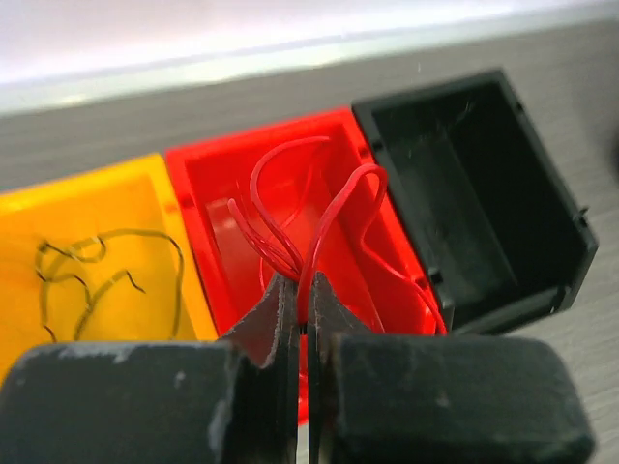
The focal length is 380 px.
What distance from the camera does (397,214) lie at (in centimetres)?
23.1

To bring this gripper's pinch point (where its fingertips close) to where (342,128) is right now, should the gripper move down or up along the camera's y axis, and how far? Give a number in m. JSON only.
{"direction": "up", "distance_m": 0.086}

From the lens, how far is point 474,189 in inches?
12.71

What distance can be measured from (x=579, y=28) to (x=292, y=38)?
1.013ft

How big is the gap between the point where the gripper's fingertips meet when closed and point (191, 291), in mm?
81

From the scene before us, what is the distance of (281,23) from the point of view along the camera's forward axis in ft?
1.096

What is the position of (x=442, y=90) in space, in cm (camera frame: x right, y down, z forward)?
(9.0, -9.9, 25.9)

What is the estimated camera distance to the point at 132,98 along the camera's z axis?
1.046ft

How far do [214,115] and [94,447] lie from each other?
321 millimetres

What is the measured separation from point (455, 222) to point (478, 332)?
0.099 m

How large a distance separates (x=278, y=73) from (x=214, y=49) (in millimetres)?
61

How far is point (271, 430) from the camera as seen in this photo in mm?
60

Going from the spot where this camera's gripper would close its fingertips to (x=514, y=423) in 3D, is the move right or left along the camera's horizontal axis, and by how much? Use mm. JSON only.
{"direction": "right", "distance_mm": 19}

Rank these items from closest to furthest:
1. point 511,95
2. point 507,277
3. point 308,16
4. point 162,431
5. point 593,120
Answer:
1. point 162,431
2. point 511,95
3. point 507,277
4. point 308,16
5. point 593,120

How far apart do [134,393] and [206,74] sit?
350 mm

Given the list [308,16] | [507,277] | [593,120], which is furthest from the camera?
[593,120]

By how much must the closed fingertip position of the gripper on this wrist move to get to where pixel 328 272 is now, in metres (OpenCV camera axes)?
(0.017, 0.011, 0.141)

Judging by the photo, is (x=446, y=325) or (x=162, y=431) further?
(x=446, y=325)

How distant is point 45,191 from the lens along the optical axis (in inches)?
8.16

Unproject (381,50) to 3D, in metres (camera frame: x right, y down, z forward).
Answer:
(0.069, -0.178, 0.365)

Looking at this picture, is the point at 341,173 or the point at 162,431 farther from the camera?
the point at 341,173

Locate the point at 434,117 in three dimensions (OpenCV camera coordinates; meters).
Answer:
(0.096, -0.090, 0.292)

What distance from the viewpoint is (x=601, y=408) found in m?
0.290

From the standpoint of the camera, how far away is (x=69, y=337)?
251 millimetres

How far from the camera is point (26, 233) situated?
0.222 m

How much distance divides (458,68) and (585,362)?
0.922ft

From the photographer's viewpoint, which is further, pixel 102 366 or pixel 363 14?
pixel 363 14
